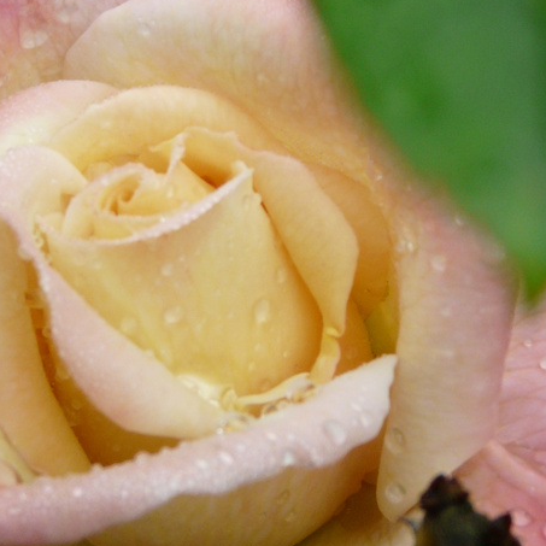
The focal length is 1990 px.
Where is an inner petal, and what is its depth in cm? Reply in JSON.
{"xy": [198, 285], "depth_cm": 21.7}
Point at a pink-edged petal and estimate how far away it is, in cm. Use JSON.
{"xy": [335, 136], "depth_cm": 21.9}
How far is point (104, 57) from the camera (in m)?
0.229
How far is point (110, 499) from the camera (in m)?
0.194
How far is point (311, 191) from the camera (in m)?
0.219
